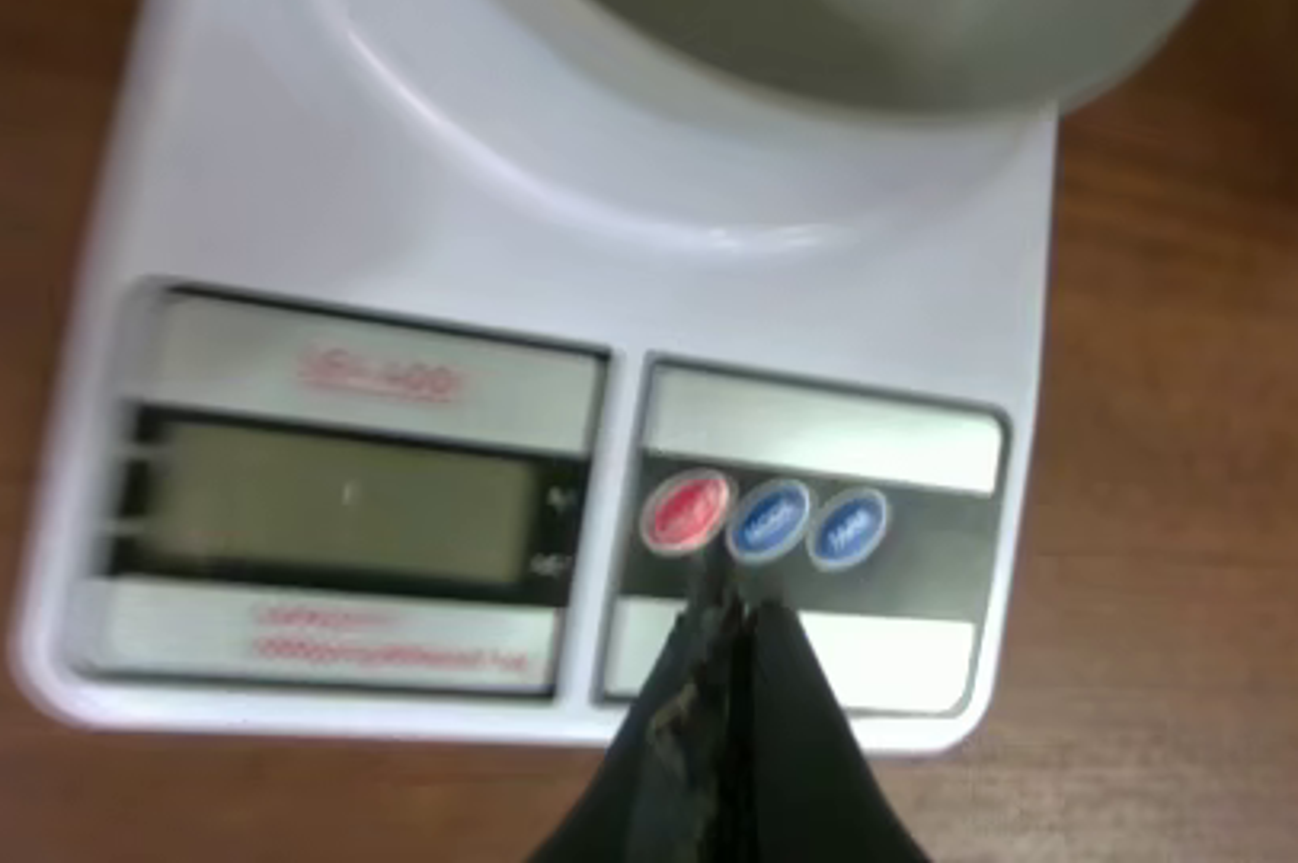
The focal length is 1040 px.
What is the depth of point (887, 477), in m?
0.181
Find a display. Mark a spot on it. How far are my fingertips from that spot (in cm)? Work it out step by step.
Where the fingertips would meet: pixel (749, 656), depth ≈ 9.5 cm
Display: pixel (270, 497), depth ≈ 15.0 cm
Ahead = object depth - fingertip depth = 15.0 - 9.5 = 5.5 cm
Right of the fingertips ≈ -7.0 cm
Down from the fingertips ≈ -0.4 cm
Total distance = √(ahead² + right² + down²) = √(5.5² + (-7.0)² + (-0.4)²) = 8.9 cm
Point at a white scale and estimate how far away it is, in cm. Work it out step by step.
Pixel: (548, 308)
Opposite edges: (100, 198), (1038, 362)
Size in the image = √((1038 - 100)² + (362 - 198)²) = 952 px
True size ≈ 15.4 cm
Depth = focal length · true size / size in the image = 1040 · 15.4 / 952 = 16.8 cm
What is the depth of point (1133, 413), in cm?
22.5
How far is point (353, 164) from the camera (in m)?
0.154
